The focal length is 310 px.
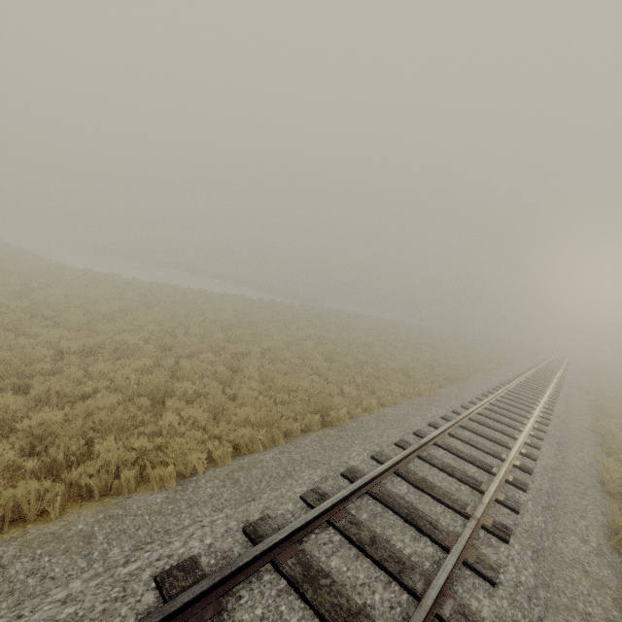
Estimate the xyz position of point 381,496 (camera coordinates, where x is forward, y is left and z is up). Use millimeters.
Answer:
(5172, -1172, -3079)

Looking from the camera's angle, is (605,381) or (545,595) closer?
(545,595)

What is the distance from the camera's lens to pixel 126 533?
373 centimetres

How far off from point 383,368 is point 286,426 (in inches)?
383

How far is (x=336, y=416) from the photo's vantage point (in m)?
8.23

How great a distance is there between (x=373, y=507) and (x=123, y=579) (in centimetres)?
343

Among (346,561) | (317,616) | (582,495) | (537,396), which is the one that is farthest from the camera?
(537,396)

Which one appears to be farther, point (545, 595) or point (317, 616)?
point (545, 595)

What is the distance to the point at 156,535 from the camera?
3.79 meters

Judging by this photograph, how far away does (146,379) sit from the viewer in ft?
26.6

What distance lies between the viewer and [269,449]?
6379mm

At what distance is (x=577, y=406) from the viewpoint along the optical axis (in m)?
16.8

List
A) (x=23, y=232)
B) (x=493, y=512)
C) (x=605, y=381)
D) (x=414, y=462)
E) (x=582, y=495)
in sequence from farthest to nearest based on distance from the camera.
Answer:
(x=23, y=232) → (x=605, y=381) → (x=582, y=495) → (x=414, y=462) → (x=493, y=512)

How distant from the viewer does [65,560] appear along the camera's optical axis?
3.27 metres

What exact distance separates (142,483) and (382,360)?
46.0 feet

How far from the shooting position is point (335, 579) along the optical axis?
3.59m

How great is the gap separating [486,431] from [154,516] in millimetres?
9240

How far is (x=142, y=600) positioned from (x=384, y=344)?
21654mm

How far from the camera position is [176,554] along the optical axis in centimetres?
345

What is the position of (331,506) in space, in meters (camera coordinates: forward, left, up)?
(4.46, -0.30, -2.81)

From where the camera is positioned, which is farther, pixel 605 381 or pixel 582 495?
pixel 605 381

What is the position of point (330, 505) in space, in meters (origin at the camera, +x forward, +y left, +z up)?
(4.43, -0.28, -2.78)

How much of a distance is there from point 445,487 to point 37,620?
5980 millimetres
